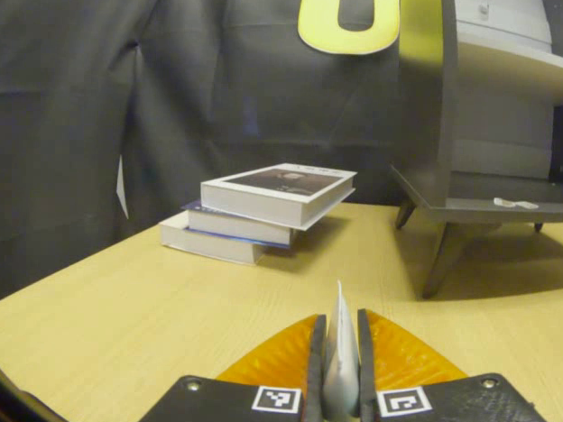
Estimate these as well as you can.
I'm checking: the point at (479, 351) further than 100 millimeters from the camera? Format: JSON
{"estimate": true}
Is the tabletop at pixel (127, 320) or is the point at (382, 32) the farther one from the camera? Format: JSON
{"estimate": "point at (382, 32)"}
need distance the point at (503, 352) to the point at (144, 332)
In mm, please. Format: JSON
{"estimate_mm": 366}
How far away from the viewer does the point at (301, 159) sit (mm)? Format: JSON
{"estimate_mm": 741}
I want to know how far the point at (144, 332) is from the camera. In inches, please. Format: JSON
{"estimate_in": 10.2}
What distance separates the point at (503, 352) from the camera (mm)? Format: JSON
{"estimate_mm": 193}
